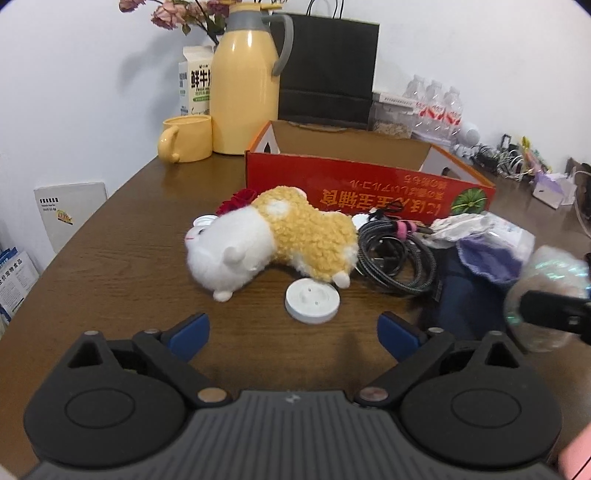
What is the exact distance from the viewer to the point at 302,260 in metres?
0.212

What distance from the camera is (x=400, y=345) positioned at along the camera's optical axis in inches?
4.47

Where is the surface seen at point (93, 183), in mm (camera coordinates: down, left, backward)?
(-221, 705, -767)

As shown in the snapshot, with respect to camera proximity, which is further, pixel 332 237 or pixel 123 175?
pixel 123 175

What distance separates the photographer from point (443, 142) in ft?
2.047

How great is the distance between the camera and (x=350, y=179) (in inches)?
11.78

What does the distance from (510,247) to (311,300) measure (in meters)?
0.241

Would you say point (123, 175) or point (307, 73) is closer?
point (307, 73)

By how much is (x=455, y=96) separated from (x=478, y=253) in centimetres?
68.8

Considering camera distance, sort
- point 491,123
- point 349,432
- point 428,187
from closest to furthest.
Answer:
point 349,432
point 428,187
point 491,123

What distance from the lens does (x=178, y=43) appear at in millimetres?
560

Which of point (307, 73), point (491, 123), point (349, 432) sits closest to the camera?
point (349, 432)

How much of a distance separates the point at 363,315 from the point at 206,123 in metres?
0.430

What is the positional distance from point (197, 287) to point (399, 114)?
0.608 m

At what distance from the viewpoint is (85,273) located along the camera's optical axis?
0.695ft

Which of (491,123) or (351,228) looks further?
(491,123)

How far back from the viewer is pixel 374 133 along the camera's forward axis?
475mm

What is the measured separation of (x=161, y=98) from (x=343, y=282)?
2.498ft

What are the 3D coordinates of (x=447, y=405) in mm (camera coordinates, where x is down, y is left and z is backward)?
(37, -36, -50)

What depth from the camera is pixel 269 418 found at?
0.053m

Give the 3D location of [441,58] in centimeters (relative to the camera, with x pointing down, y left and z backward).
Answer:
(-55.7, -43.6, -59.4)

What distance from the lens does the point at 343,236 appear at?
8.19 inches

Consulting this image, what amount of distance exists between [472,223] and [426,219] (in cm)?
6.8
